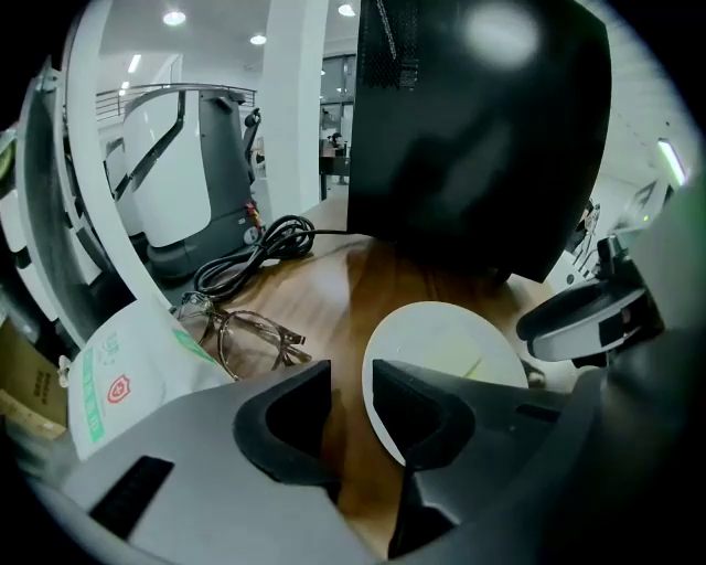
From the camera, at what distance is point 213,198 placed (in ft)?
3.258

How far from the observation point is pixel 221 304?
243 mm

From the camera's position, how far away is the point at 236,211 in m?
1.244

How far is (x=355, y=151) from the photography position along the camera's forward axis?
263 millimetres

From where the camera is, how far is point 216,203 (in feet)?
3.411

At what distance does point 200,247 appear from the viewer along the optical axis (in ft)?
3.499
